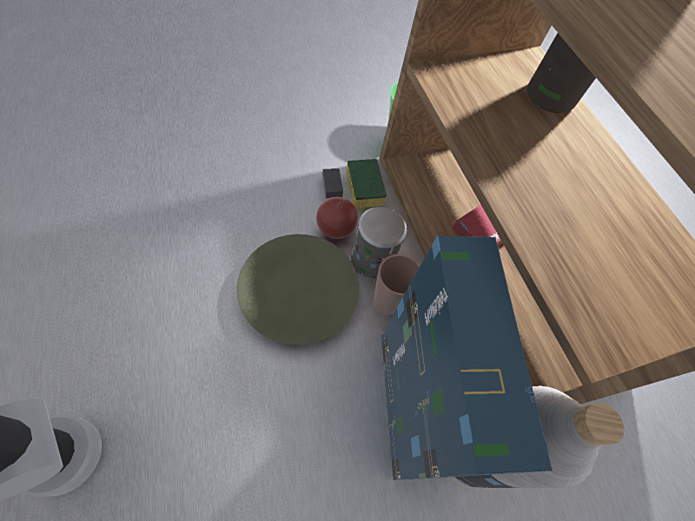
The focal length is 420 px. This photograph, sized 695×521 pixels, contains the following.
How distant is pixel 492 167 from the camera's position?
1.802ft

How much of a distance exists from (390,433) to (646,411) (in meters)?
0.41

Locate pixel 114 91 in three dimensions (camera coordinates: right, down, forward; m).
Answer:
(-0.473, -0.343, 0.849)

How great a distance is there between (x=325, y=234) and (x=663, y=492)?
626 millimetres

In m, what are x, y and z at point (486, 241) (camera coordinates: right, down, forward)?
(0.133, -0.018, 0.399)

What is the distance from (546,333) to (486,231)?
193 mm

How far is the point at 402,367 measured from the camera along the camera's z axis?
0.52 m

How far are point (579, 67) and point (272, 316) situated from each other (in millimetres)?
548

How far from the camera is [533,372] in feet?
2.11

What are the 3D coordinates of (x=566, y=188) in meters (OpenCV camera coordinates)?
(0.286, -0.093, 0.545)

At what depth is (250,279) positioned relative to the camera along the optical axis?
0.67 metres

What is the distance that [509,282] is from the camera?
71.5 cm

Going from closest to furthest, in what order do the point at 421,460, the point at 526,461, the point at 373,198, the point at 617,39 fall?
the point at 526,461 → the point at 617,39 → the point at 421,460 → the point at 373,198

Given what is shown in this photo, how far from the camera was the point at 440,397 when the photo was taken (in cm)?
38.1

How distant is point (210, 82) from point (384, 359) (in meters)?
0.68

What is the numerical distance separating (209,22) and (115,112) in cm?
34.1

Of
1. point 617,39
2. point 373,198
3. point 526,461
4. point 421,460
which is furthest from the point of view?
point 373,198

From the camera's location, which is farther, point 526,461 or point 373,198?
point 373,198

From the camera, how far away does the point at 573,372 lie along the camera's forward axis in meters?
0.65

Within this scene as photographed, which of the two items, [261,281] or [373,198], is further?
[373,198]

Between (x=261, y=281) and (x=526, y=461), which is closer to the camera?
(x=526, y=461)

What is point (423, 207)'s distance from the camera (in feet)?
2.54

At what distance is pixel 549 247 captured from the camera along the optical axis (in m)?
0.50
